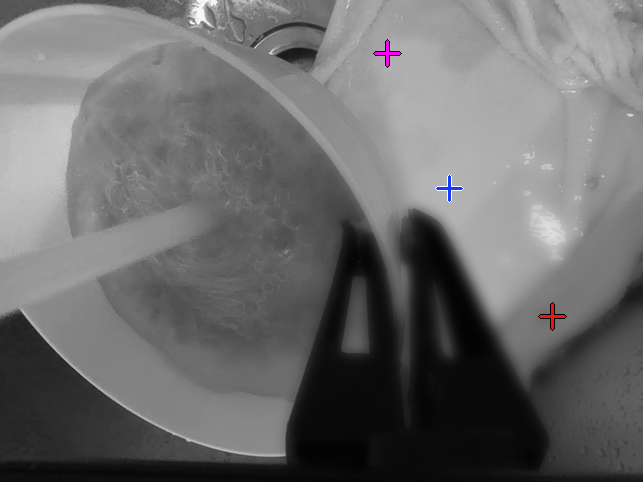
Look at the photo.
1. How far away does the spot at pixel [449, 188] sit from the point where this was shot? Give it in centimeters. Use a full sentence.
Measured from the camera, the spot at pixel [449, 188] is 32.7 cm away.
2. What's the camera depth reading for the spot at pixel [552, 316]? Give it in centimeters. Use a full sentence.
From the lens, the spot at pixel [552, 316] is about 33.0 cm away.
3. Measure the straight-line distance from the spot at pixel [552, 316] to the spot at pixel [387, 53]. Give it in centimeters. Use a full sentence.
A string stretched from the spot at pixel [552, 316] to the spot at pixel [387, 53] would measure 23.7 cm.
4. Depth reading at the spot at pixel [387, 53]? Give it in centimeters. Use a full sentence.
From the viewpoint of this photo, the spot at pixel [387, 53] is 30.1 cm away.
